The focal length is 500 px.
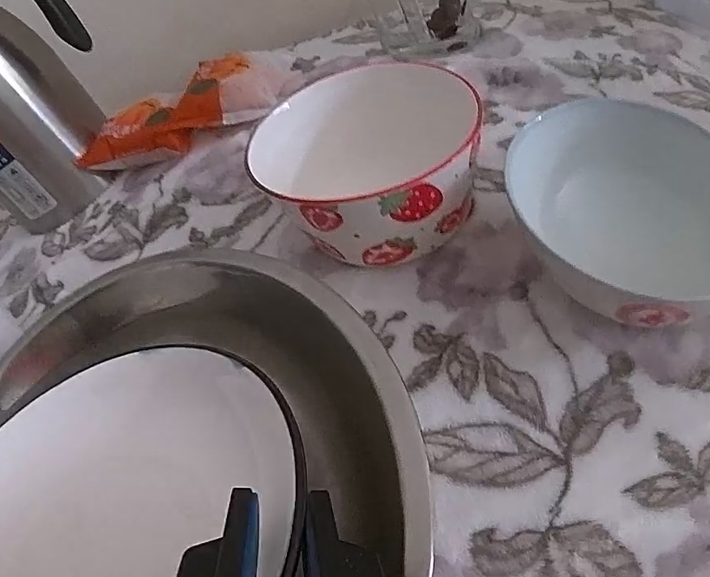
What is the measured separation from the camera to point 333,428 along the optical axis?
142 millimetres

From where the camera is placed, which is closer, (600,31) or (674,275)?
(674,275)

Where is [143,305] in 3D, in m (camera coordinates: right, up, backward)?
(-0.091, -0.006, -0.202)

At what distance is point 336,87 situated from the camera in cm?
26.2

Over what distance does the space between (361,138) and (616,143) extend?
0.468 feet

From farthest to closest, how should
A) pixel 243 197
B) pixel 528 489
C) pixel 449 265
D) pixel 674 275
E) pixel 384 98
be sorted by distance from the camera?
pixel 243 197, pixel 384 98, pixel 449 265, pixel 674 275, pixel 528 489

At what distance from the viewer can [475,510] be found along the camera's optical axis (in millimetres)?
164

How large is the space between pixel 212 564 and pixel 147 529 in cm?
7.0

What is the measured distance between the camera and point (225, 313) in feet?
0.61

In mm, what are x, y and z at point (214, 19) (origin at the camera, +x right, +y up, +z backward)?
(-129, 283, -446)

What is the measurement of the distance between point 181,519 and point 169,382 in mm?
49

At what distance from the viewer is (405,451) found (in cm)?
12.0

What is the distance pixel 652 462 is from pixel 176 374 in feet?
0.59

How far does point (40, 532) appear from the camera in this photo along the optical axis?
145mm

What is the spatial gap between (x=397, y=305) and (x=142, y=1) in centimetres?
41.9

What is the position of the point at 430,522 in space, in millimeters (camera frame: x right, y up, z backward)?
(19, -54, -107)

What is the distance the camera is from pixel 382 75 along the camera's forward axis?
257 mm

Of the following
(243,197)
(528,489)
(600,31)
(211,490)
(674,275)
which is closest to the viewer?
(211,490)

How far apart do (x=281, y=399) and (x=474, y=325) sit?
10.3 cm

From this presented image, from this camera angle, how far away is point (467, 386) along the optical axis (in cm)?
19.3

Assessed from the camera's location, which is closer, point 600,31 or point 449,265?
point 449,265

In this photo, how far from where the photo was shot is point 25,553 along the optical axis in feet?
0.46

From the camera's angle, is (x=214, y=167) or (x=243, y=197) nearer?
(x=243, y=197)
